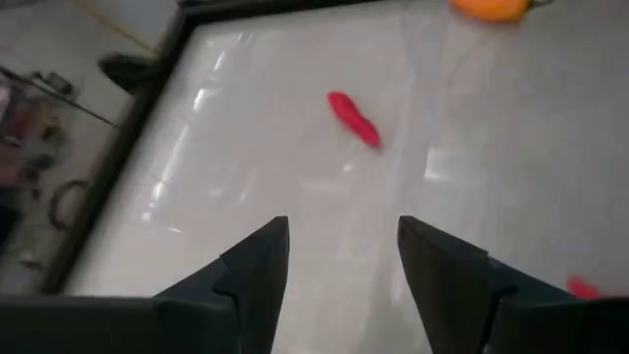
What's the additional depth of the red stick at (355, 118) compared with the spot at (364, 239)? Approximately 0.029 metres
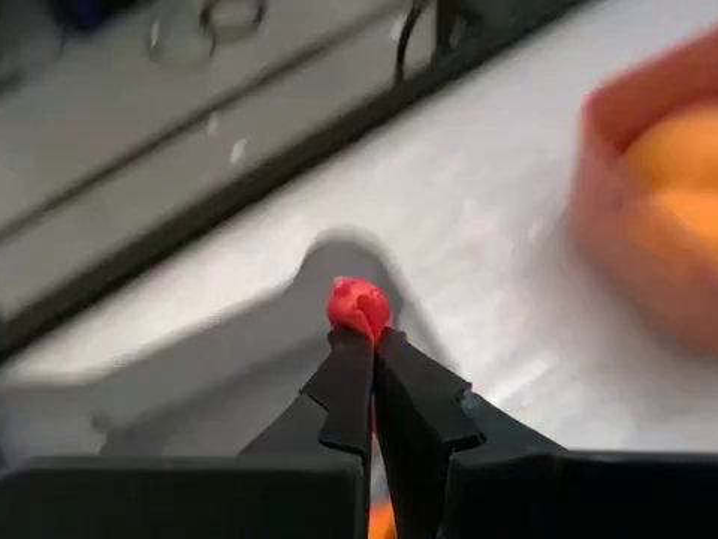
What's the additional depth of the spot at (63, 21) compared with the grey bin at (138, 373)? Approximately 1.648 metres
